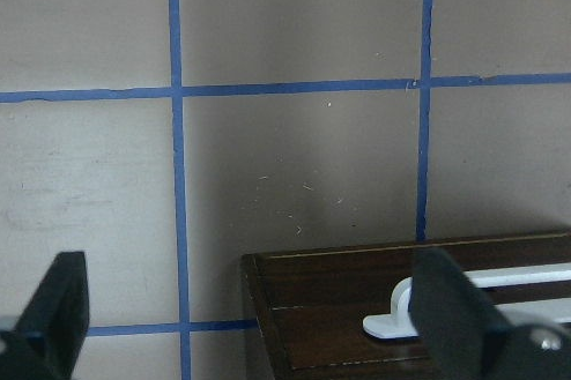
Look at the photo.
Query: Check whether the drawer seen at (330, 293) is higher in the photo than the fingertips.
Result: no
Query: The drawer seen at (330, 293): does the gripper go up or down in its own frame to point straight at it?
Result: down
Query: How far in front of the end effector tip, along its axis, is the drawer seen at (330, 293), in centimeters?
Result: 26.8
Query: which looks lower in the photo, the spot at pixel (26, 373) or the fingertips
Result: the spot at pixel (26, 373)
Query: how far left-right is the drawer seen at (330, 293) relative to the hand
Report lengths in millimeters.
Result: right 83
